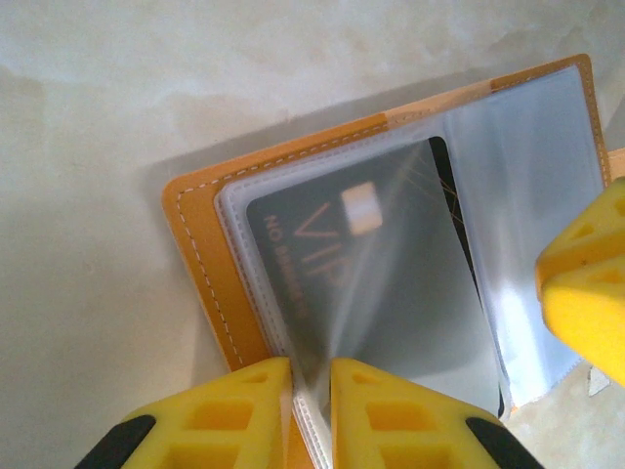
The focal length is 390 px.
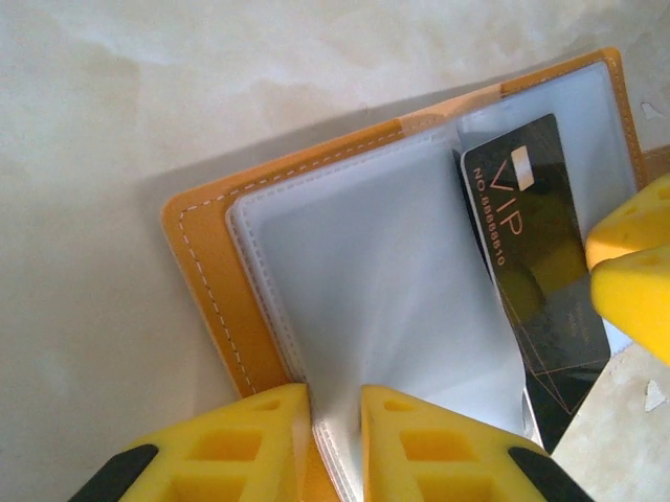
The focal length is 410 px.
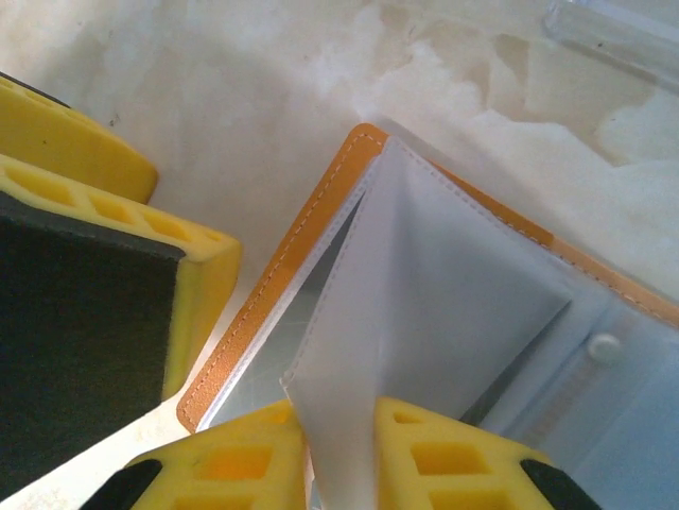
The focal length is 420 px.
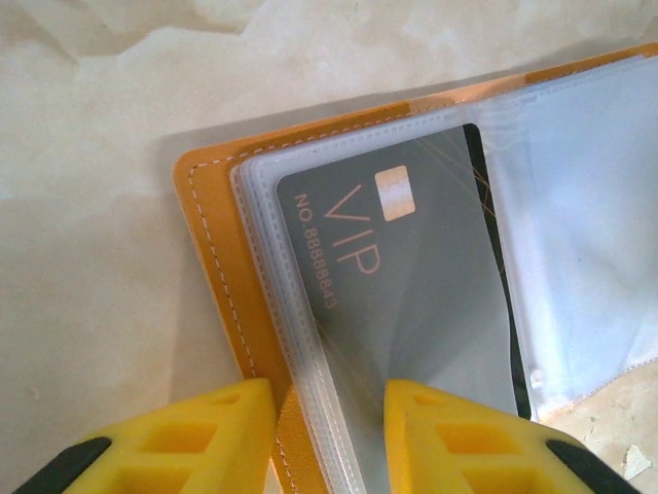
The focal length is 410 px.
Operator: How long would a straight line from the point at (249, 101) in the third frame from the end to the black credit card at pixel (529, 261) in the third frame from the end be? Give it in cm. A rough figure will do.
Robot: 8cm
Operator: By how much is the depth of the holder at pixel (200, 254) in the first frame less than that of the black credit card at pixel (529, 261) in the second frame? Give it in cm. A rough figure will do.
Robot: 3cm
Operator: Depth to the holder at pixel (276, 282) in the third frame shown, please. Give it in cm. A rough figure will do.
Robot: 12cm
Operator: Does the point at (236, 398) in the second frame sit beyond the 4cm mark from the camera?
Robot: yes
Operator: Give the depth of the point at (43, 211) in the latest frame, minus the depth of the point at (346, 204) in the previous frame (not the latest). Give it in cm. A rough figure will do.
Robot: -3cm
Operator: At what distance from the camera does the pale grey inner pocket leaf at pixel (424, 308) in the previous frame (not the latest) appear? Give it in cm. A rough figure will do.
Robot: 10cm
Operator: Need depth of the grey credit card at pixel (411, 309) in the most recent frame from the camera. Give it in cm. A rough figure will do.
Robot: 10cm
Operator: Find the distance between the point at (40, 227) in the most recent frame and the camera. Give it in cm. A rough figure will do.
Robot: 8cm
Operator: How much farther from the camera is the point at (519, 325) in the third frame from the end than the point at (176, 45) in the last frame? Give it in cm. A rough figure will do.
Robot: 3cm
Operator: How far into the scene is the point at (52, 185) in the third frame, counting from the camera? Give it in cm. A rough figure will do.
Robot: 7cm
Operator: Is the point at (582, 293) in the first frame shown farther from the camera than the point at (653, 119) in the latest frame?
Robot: no
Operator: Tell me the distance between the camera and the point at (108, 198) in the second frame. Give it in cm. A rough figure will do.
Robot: 8cm
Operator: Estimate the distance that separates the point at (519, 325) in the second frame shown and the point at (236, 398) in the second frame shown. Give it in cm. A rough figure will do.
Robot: 8cm
